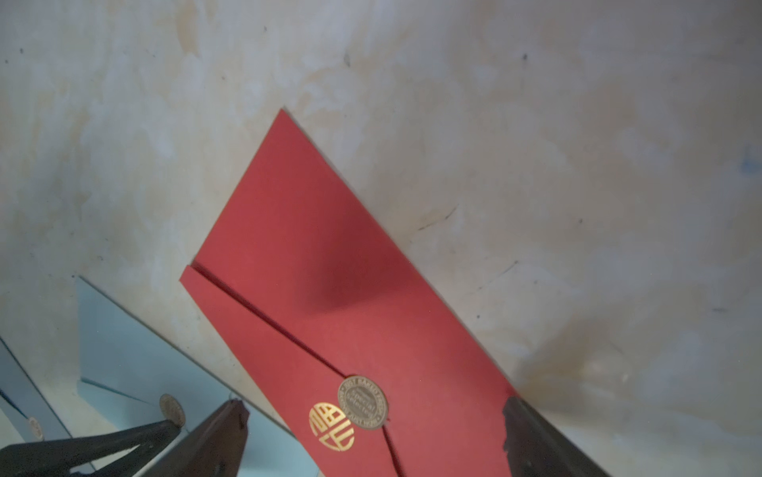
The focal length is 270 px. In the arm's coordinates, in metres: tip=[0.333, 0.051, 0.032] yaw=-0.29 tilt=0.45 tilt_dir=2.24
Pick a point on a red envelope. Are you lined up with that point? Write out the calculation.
Red envelope: at (321, 307)
Where the gripper would land: (395, 370)
Offset right in the image ≈ -0.036 m
Offset up in the image ≈ 0.022 m
Image right, in the arm's axes = (cos(yaw), sin(yaw)) = (cos(-0.29), sin(-0.29)) = (0.958, -0.286)
Image up, in the arm's axes = (-sin(yaw), cos(yaw)) = (0.286, 0.958)
Move = offset right × image right + offset up × image up = -0.036 × (0.958, -0.286) + 0.022 × (0.286, 0.958) = (-0.028, 0.031) m
New position = tip + move = (0.333, 0.051) + (-0.028, 0.031) = (0.305, 0.082) m
Length of the move = √((-0.028)² + 0.031²) = 0.042 m
Lined up (within 0.02 m)? 0.042 ≥ 0.02, so no
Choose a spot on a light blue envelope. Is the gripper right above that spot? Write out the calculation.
Light blue envelope: at (133, 368)
Where the gripper would land: (395, 370)
Offset right in the image ≈ -0.196 m
Offset up in the image ≈ -0.047 m
Image right, in the arm's axes = (cos(yaw), sin(yaw)) = (cos(-0.29), sin(-0.29)) = (0.958, -0.286)
Image up, in the arm's axes = (-sin(yaw), cos(yaw)) = (0.286, 0.958)
Move = offset right × image right + offset up × image up = -0.196 × (0.958, -0.286) + (-0.047) × (0.286, 0.958) = (-0.201, 0.011) m
New position = tip + move = (0.333, 0.051) + (-0.201, 0.011) = (0.132, 0.062) m
Length of the move = √((-0.201)² + 0.011²) = 0.201 m
Lined up (within 0.02 m)? 0.201 ≥ 0.02, so no
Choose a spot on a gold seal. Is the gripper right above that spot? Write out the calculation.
Gold seal: at (363, 404)
Where the gripper would land: (395, 370)
Offset right in the image ≈ -0.016 m
Offset up in the image ≈ -0.021 m
Image right, in the arm's axes = (cos(yaw), sin(yaw)) = (cos(-0.29), sin(-0.29)) = (0.958, -0.286)
Image up, in the arm's axes = (-sin(yaw), cos(yaw)) = (0.286, 0.958)
Move = offset right × image right + offset up × image up = -0.016 × (0.958, -0.286) + (-0.021) × (0.286, 0.958) = (-0.021, -0.016) m
New position = tip + move = (0.333, 0.051) + (-0.021, -0.016) = (0.312, 0.035) m
Length of the move = √((-0.021)² + (-0.016)²) = 0.026 m
Lined up (within 0.02 m)? 0.026 ≥ 0.02, so no
